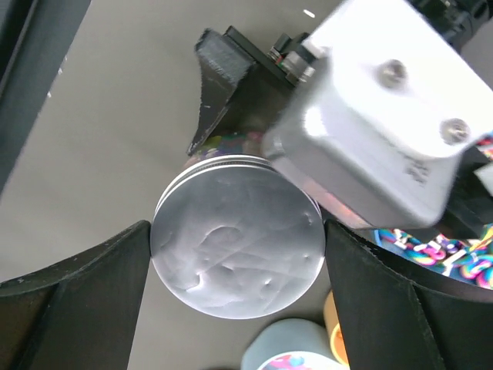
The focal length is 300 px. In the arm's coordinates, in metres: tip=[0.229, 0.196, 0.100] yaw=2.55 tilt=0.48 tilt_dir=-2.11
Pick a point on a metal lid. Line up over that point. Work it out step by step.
Metal lid: pixel (239, 237)
Where the gripper would land: (238, 228)
Gap right in the image: about 0.001 m
Gap up in the image: about 0.001 m
Image right, in the arm's axes = (cos(yaw), sin(yaw)) = (cos(2.55), sin(2.55)) = (-0.830, 0.558)
Image up, in the arm's axes = (-sin(yaw), cos(yaw)) = (-0.558, -0.830)
Move = gap right * image right + gap up * image up = 0.001 * (-0.830, 0.558) + 0.001 * (-0.558, -0.830) = (-0.001, 0.000) m
Target = tip + move = (0.229, 0.196) + (-0.001, 0.000) = (0.228, 0.196) m
Distance to move = sqrt((-0.001)^2 + 0.000^2) = 0.001 m
Lined up to begin with (within 0.02 m)? 0.001 < 0.02, so yes
